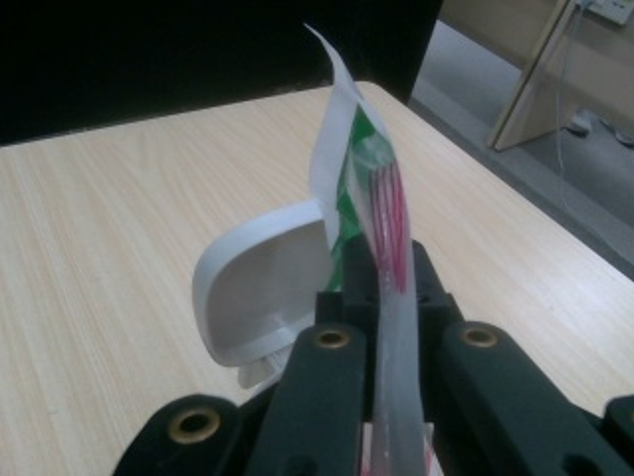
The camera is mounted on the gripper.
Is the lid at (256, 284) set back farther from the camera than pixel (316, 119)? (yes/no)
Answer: no
